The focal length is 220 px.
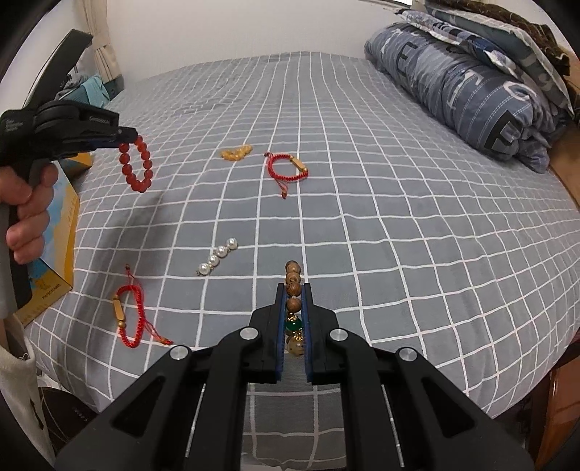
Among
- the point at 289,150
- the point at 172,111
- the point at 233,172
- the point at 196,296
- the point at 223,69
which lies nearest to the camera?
the point at 196,296

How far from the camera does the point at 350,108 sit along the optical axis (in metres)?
0.512

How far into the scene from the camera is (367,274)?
211 mm

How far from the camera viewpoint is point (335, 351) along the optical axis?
6.7 centimetres

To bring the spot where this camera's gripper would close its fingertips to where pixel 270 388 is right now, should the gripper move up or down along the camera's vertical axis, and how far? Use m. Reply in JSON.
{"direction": "down", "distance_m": 0.080}

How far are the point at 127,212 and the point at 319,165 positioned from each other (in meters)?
0.299

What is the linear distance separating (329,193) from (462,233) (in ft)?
0.628

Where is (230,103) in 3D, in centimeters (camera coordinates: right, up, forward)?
(-18.9, 38.1, 54.3)

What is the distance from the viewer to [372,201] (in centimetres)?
27.2

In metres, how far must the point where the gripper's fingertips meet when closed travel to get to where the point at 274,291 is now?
0.074

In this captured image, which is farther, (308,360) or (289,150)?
(289,150)

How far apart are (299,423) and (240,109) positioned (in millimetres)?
631

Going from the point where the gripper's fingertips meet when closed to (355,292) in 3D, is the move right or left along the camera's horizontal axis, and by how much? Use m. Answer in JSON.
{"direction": "right", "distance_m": 0.054}

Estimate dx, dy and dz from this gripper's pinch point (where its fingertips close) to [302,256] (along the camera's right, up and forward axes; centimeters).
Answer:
(0.6, 1.6, 9.5)

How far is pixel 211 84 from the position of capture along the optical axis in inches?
27.50

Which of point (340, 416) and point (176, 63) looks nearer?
point (340, 416)

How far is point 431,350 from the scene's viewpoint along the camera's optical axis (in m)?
0.153

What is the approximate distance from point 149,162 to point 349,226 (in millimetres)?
259

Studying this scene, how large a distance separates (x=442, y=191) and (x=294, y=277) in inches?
11.55

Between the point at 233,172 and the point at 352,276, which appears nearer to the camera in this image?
the point at 352,276

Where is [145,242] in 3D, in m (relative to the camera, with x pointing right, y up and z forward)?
(-0.186, -0.008, 0.231)

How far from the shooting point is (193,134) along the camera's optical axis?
0.419m

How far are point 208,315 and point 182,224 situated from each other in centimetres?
12.3

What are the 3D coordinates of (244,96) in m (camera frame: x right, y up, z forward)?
(-0.159, 0.433, 0.583)

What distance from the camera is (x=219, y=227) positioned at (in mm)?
244

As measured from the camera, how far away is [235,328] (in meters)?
0.176

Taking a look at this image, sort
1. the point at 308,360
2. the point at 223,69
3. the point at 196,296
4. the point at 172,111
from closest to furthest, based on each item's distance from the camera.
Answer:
the point at 308,360
the point at 196,296
the point at 172,111
the point at 223,69
